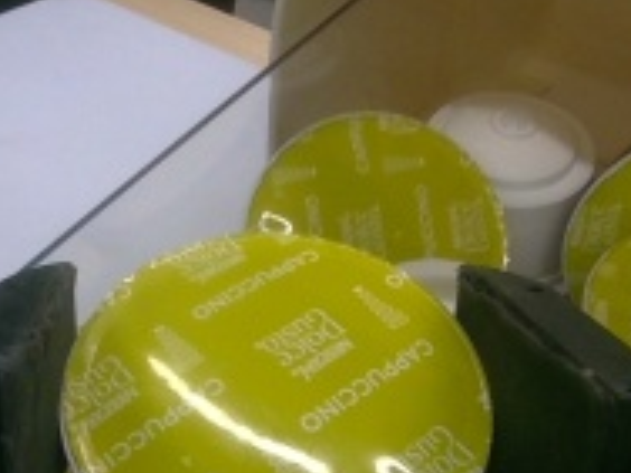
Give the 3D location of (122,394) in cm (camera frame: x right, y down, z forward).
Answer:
(-2.3, 1.9, 8.3)

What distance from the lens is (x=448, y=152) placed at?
152 millimetres

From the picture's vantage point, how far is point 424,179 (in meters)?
0.149

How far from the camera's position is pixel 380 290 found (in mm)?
98

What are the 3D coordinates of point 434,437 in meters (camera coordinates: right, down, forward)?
(0.013, 0.023, 0.085)

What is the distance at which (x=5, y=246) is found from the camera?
0.318 meters

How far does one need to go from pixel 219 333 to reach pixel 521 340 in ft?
0.114

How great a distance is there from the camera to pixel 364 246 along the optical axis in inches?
5.68

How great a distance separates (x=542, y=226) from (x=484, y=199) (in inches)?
0.65

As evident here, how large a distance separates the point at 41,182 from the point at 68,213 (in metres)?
0.027

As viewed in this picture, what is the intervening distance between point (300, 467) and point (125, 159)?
325 millimetres

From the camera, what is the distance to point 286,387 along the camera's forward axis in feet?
0.279

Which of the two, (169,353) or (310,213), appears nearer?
(169,353)

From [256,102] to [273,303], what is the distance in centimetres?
6.0

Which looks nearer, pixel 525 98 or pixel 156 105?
pixel 525 98

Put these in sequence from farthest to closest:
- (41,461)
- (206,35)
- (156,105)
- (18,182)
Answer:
(206,35) > (156,105) > (18,182) > (41,461)

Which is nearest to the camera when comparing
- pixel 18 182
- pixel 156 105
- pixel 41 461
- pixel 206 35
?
pixel 41 461

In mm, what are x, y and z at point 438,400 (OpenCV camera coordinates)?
(14, 19, 88)

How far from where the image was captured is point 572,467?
7.8cm

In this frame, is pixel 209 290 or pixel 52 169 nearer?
pixel 209 290

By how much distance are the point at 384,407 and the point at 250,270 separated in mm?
25

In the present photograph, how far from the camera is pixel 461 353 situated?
0.309ft

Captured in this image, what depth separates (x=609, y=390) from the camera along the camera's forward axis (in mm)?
74
